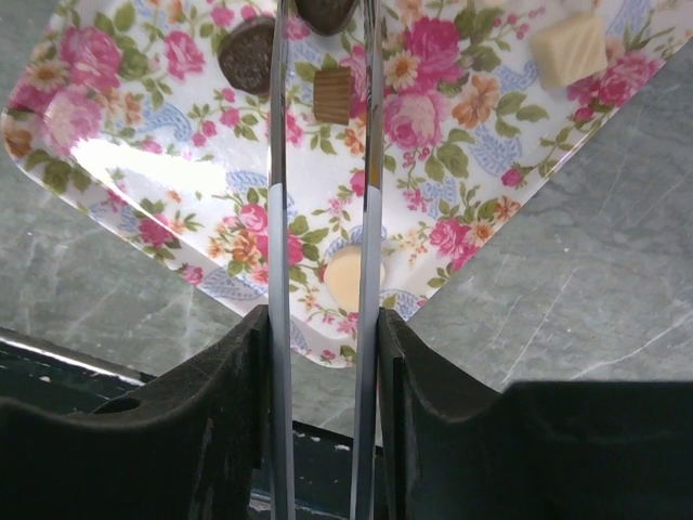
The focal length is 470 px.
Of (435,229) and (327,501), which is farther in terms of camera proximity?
(327,501)

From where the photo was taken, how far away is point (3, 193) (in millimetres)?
234

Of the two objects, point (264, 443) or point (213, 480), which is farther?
point (264, 443)

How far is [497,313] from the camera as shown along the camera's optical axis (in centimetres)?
28.3

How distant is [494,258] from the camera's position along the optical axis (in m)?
0.267

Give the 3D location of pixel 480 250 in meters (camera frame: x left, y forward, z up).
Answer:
(-0.075, 0.265, 0.005)

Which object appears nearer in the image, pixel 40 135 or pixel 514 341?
pixel 40 135

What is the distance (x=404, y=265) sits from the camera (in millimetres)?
261

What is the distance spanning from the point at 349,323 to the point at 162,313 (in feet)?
0.351

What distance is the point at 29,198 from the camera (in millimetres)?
236

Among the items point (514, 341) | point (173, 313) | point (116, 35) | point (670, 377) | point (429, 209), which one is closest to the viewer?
point (116, 35)

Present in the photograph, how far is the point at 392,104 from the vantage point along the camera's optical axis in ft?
0.734

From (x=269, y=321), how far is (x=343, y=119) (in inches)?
4.41

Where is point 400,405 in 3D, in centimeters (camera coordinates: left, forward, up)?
(-1.0, 9.2, -2.8)

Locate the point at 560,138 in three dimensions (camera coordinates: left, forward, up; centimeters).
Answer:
(-10.6, 23.1, 6.0)

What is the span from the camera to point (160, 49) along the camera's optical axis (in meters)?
0.208

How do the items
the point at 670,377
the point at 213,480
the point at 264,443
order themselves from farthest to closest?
the point at 670,377, the point at 264,443, the point at 213,480

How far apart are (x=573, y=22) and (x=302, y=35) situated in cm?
11.9

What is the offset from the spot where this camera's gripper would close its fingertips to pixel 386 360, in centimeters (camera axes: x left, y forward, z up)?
(-1.5, -3.8, -0.6)

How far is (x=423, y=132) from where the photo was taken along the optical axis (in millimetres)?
230

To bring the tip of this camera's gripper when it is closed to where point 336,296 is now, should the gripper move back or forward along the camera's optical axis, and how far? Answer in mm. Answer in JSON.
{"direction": "forward", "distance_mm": 102}

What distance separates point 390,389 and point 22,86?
0.669 ft

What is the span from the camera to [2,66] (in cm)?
21.0

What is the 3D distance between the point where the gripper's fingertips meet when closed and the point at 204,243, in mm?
124

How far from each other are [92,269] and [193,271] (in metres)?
0.060

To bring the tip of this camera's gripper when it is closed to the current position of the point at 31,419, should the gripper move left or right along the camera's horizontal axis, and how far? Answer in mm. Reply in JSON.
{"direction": "left", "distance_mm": 19}

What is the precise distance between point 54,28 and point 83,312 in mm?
148
